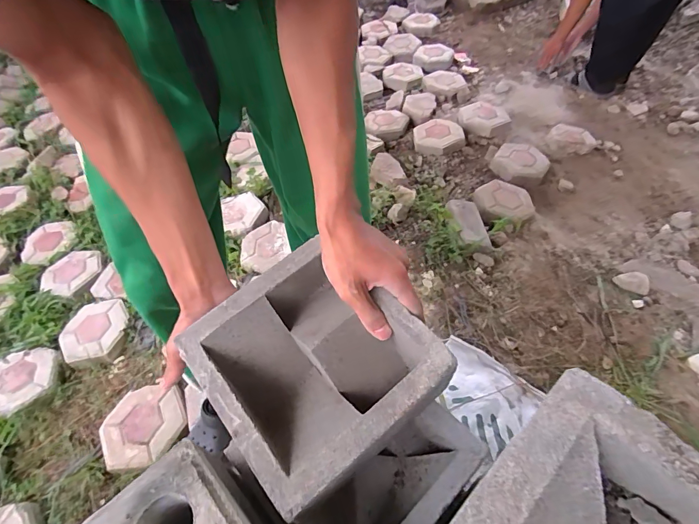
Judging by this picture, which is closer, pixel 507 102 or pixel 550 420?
pixel 550 420

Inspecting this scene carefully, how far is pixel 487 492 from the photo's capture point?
20.0cm

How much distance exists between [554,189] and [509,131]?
0.322 m

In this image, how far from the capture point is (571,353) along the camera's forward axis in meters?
1.032

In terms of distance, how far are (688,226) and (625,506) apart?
150.3 cm

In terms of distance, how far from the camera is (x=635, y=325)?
1126mm

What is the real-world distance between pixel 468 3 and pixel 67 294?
251.9cm

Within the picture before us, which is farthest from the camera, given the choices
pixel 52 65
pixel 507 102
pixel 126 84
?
pixel 507 102

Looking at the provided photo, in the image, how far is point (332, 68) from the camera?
364mm

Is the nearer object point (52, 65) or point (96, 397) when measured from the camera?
point (52, 65)

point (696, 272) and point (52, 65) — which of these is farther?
point (696, 272)

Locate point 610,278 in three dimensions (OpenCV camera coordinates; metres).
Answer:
(0.821, 0.053, 1.276)

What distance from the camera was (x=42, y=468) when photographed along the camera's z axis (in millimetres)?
945

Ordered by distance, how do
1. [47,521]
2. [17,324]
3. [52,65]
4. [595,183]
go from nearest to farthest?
1. [52,65]
2. [47,521]
3. [17,324]
4. [595,183]

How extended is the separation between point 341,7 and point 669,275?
1421 millimetres

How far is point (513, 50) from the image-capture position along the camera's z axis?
2072 millimetres

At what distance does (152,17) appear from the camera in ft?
1.291

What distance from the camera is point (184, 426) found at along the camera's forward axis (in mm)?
963

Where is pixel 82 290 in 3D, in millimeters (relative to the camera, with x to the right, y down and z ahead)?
(-867, 93, 1267)

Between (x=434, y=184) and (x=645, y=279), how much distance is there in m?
0.732

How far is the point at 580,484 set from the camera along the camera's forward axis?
217 millimetres

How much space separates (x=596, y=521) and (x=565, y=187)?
1.495 meters

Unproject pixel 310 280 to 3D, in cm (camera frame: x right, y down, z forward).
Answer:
(-4.6, 2.1, 46.0)
